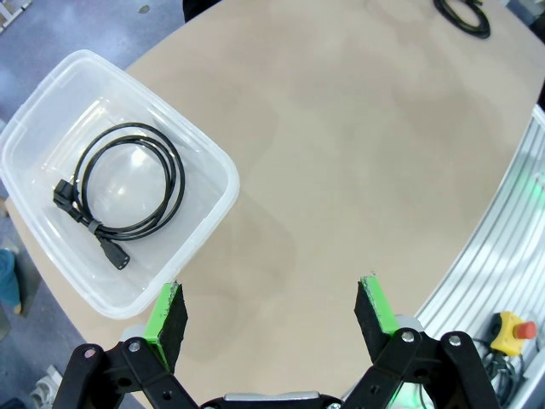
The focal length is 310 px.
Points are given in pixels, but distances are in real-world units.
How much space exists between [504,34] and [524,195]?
39.9cm

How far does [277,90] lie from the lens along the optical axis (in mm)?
446

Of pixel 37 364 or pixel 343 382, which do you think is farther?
pixel 37 364

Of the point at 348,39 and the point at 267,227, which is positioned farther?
the point at 348,39

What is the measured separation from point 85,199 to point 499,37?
0.890 m

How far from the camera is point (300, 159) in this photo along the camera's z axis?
1.385ft

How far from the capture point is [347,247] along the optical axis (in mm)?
398

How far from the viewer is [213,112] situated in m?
0.436

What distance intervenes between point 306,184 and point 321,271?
0.385ft

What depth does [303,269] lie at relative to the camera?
391mm

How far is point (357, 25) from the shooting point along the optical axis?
0.480 m

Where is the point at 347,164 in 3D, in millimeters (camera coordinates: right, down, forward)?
(104, -63, 422)

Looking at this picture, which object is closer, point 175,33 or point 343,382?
point 343,382

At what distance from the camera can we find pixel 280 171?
0.418 m

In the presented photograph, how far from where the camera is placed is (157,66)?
45.4 centimetres

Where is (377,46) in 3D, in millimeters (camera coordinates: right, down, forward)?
(184, -288, 471)

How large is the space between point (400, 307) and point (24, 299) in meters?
1.694
